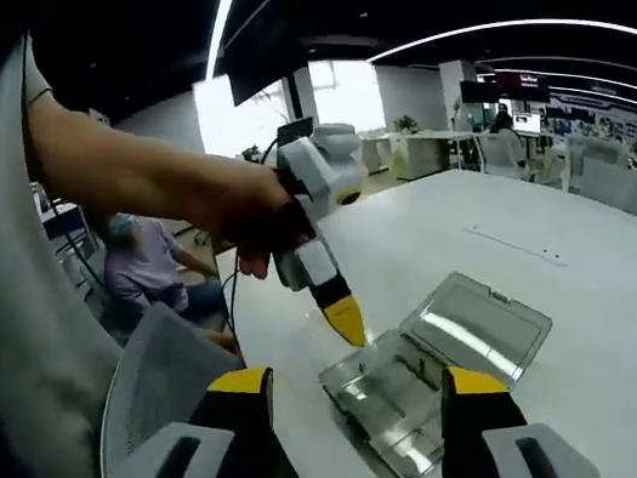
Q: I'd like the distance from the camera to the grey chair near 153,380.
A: 20.2 centimeters
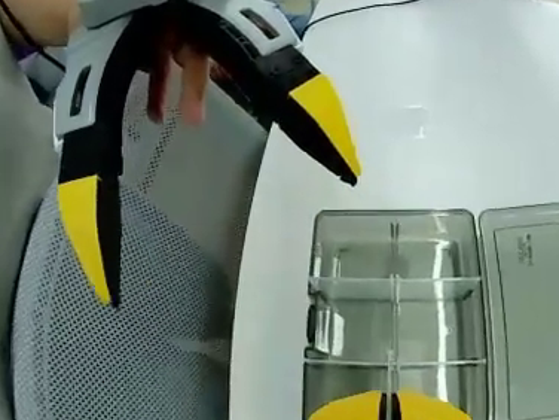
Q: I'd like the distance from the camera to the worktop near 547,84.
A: 28.7 centimeters
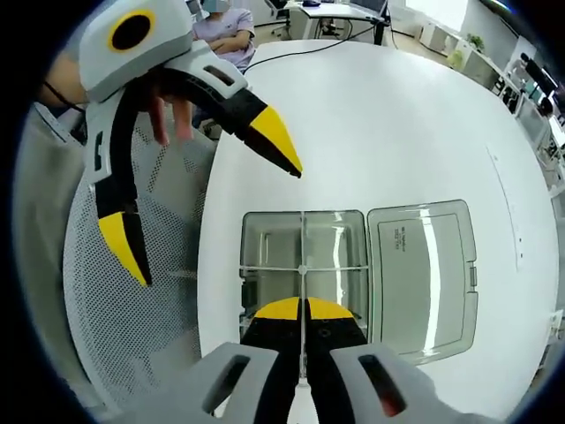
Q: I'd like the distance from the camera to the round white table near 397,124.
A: 26.4 centimeters
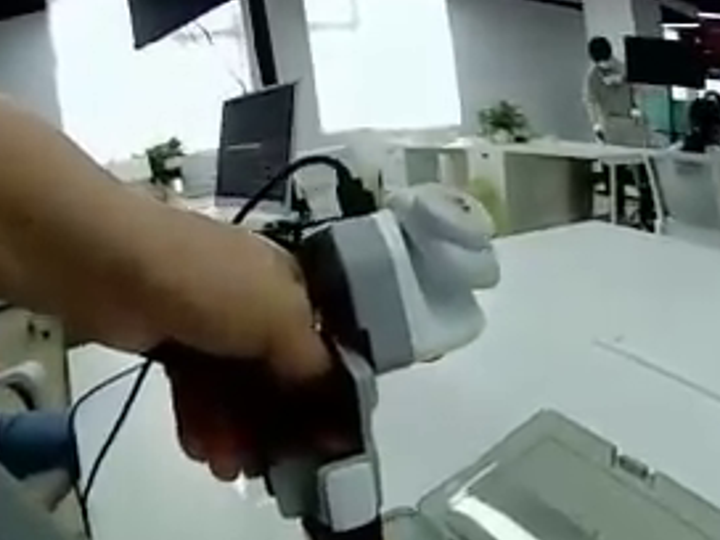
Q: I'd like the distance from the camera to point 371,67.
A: 489.2 centimeters
